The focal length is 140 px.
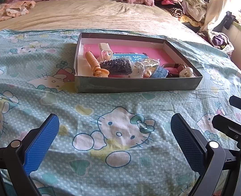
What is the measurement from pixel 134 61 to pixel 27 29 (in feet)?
1.612

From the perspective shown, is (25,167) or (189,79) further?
(189,79)

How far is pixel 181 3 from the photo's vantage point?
1372 mm

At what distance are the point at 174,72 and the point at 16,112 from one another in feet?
1.246

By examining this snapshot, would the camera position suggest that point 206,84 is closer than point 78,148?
No

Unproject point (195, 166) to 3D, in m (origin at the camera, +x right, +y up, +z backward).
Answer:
(0.047, -0.045, -0.070)

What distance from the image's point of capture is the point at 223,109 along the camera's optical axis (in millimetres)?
287

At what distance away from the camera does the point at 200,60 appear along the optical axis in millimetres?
454

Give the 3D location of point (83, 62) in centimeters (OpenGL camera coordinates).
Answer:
(-8.1, 7.8, -28.7)

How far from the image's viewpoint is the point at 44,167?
15.6cm

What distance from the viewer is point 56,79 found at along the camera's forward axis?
27.0cm

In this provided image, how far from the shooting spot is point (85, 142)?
0.196 m

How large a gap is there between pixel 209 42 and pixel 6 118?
1.837 meters

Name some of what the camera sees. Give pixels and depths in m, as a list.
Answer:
- Hello Kitty sheet (2,78): 0.230 m
- jewelry box (137,64): 0.286 m

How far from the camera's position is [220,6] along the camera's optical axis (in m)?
1.139

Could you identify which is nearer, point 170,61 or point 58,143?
point 58,143

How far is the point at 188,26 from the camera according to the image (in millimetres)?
1495

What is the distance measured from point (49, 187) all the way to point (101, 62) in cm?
25.1
